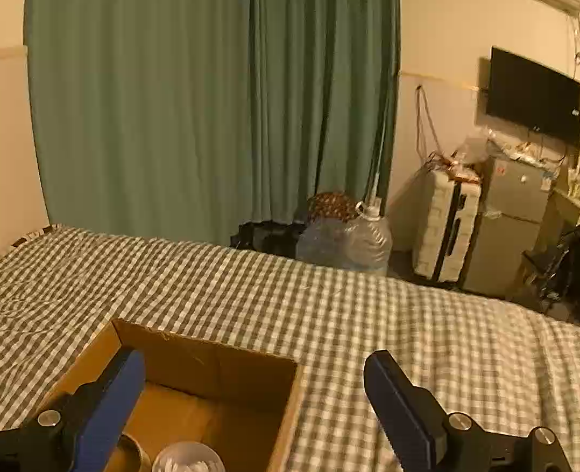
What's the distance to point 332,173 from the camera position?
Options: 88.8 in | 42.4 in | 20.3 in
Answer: 88.8 in
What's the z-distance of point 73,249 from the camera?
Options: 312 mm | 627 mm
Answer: 627 mm
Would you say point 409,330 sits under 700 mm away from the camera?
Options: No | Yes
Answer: Yes
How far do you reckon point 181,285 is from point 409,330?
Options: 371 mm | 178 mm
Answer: 371 mm
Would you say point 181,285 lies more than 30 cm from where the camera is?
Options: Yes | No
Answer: Yes
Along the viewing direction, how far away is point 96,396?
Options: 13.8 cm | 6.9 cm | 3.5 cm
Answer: 6.9 cm
